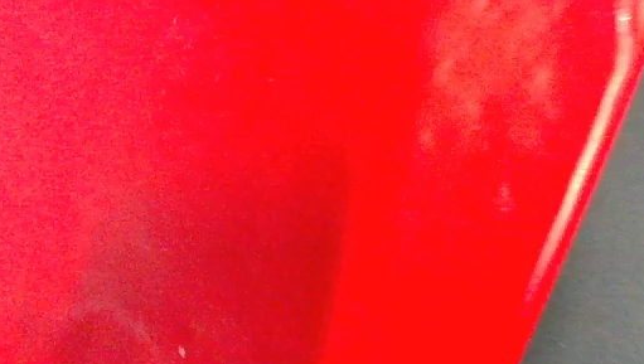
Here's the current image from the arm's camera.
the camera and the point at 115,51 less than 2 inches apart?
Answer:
No.
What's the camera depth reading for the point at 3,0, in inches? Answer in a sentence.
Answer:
The distance between the lens and the point at 3,0 is 5.2 inches.
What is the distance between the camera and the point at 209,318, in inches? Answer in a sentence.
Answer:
Relative to the camera, the point at 209,318 sits at a depth of 4.8 inches.
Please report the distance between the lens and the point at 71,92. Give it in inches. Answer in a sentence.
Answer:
From the lens, the point at 71,92 is about 5.0 inches away.
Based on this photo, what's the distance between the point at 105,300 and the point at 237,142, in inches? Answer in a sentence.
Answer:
Measured in 3D, the distance from the point at 105,300 to the point at 237,142 is 2.0 inches.
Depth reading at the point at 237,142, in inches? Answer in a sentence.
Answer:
The camera is separated from the point at 237,142 by 4.6 inches.
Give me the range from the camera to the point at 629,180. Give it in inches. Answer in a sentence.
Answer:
From the viewpoint of this photo, the point at 629,180 is 5.5 inches away.
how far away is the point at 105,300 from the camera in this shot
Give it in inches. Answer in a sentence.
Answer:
Measured from the camera, the point at 105,300 is 5.1 inches away.
